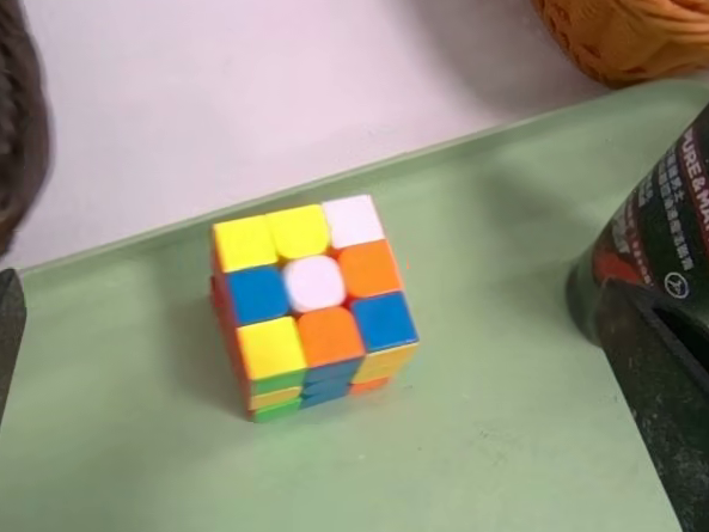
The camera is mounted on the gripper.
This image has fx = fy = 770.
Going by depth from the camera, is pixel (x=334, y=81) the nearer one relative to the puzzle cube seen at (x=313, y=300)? no
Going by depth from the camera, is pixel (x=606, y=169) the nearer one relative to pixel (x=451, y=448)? no
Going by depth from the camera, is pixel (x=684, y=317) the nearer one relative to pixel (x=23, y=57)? yes
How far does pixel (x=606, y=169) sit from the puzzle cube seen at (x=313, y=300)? 0.172 m
